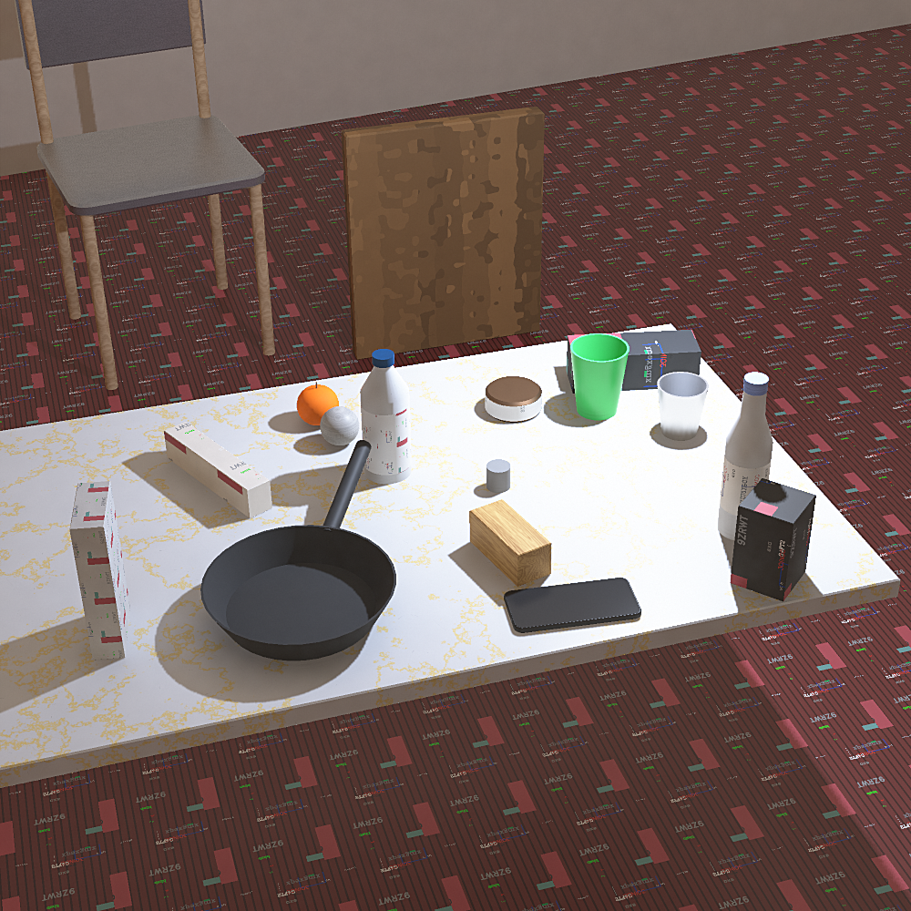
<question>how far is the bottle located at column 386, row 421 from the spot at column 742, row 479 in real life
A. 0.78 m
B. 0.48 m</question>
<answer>B. 0.48 m</answer>
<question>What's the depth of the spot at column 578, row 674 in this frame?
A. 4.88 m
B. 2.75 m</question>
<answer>B. 2.75 m</answer>
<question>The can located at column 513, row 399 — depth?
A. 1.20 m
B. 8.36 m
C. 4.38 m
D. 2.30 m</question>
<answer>D. 2.30 m</answer>
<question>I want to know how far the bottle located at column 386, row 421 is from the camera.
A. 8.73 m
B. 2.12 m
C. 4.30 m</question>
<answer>B. 2.12 m</answer>
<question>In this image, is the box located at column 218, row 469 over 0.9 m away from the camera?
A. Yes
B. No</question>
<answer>A. Yes</answer>
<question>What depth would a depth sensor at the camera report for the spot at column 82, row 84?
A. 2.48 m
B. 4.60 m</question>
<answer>B. 4.60 m</answer>
